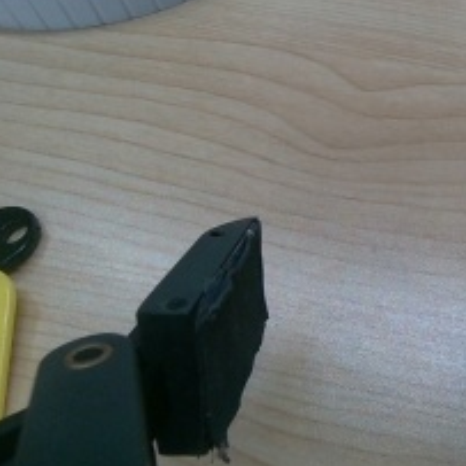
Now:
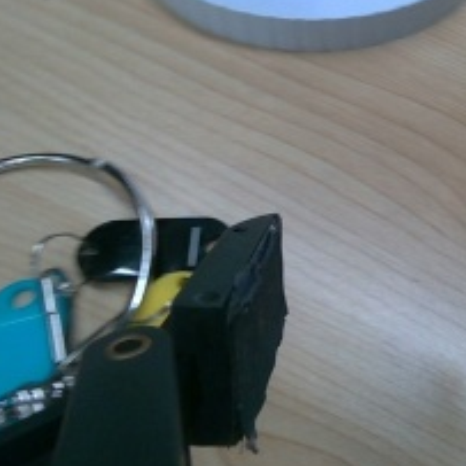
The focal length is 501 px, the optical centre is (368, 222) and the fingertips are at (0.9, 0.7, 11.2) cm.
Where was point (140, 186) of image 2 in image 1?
out of view
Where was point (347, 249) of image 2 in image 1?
[168, 202]
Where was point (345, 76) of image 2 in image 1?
[155, 36]
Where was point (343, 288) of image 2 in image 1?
[164, 243]
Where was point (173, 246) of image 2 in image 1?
out of view
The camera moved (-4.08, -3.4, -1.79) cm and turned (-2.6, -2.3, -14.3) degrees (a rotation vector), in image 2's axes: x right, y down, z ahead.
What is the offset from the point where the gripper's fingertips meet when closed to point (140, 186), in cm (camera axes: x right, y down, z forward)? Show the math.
In image 1: out of view, so can't triangulate
Depth by eye ≈ 16.8 cm
Right of the camera = (x - centre x) * depth / focal length = (140 - 368) * 16.8 / 501 = -7.6 cm
Down from the camera = (y - centre y) * depth / focal length = (186 - 222) * 16.8 / 501 = -1.2 cm
From the fingertips = (right, down, depth) - fingertips = (-7.6, -1.2, 16.8) - (0.9, 0.7, 11.2) = (-8.5, -1.9, 5.6) cm
Between the fingers? no
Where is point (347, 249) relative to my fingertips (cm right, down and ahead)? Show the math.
In image 1: (168, 202)
Lens distortion: small
Without the rotation = (168, 202) rotated by (2.6, 2.3, 14.3) degrees = (204, 134)
Disparity in x = 204 - 347 = -143 px
Pixels from centre = 204 - 368 = -164 px
Depth = (focal length * move right - pixels from centre * move ahead) / disparity = (501 * (-4.08) - (-164) * (-1.79)) / (-143) = (-2044.08 - 293.56) / (-143) = -2337.64 / (-143) = 16.3 cm
Right of the camera = (x - centre x) * depth / focal length = (347 - 368) * 16.3 / 501 = -0.7 cm
Down from the camera = (y - centre y) * depth / focal length = (249 - 222) * 16.3 / 501 = 0.9 cm
From the fingertips = (right, down, depth) - fingertips = (-0.7, 0.9, 16.3) - (0.9, 0.7, 11.2) = (-1.6, 0.2, 5.1) cm
Between the fingers? no
